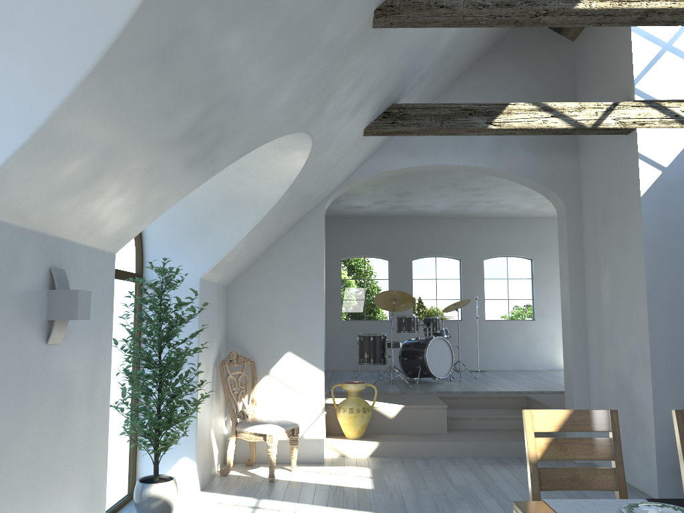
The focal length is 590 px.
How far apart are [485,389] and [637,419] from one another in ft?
10.1

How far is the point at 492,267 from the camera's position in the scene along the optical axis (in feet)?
37.8

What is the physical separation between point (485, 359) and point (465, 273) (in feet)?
5.50

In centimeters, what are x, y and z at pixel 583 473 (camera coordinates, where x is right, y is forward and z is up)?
(118, 289, -106)

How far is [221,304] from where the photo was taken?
19.5 feet

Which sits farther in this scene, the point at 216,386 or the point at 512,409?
the point at 512,409

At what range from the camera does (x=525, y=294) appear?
1147cm

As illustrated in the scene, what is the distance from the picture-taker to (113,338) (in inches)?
164

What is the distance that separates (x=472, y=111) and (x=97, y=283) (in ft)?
11.4

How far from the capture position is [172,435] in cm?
412

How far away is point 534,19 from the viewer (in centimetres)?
326

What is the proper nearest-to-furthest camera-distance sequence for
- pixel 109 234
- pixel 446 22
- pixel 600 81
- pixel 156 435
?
pixel 109 234
pixel 446 22
pixel 156 435
pixel 600 81

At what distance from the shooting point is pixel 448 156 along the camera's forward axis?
6391 mm

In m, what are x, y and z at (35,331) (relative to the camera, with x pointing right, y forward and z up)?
(-1.24, 2.39, -0.30)

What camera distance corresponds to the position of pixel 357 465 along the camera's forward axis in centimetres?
594

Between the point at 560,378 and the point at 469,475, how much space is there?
4639mm

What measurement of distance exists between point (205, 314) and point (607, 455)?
3.48 metres

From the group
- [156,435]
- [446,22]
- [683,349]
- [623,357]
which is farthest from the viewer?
[623,357]

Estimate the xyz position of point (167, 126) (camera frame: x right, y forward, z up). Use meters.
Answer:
(-0.74, 2.52, 0.55)

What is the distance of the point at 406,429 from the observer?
6.79 m

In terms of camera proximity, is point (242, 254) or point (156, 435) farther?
point (242, 254)

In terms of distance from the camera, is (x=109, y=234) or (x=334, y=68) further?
(x=334, y=68)

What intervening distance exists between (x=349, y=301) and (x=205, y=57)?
30.7 feet
